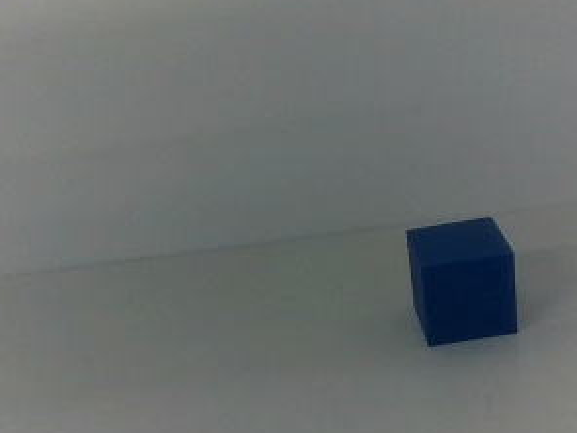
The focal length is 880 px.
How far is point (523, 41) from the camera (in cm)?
59.3
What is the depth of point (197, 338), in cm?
54.2
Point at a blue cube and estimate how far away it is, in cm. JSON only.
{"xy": [461, 279], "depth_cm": 46.9}
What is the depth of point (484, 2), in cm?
58.2
